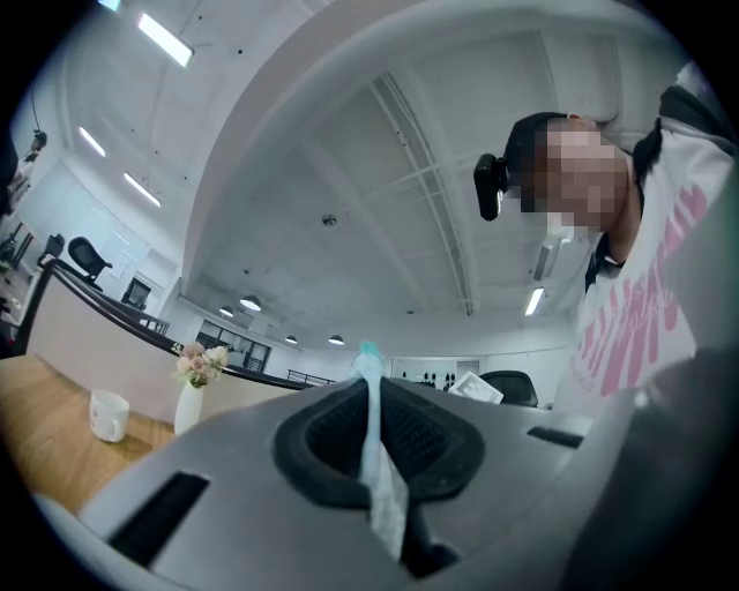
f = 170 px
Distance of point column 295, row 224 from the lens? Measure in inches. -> About 121.2 in.
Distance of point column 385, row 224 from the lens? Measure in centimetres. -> About 289.5 cm.
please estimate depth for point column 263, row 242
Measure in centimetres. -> About 352.6 cm.
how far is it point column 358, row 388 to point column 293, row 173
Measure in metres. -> About 3.077 m.
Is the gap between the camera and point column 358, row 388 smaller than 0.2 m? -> Yes.
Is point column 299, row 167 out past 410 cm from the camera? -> No.
